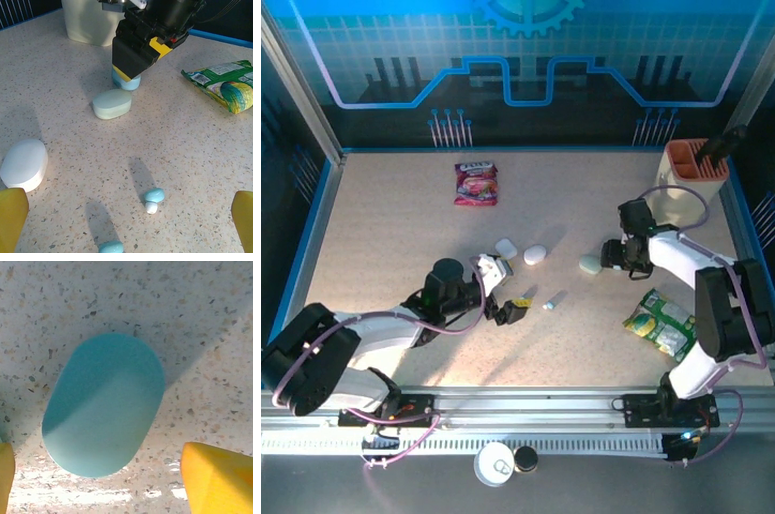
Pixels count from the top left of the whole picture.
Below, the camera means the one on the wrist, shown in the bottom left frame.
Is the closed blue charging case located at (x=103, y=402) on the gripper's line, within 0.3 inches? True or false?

False

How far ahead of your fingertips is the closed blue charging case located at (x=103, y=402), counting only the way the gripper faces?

Around 0.9 centimetres

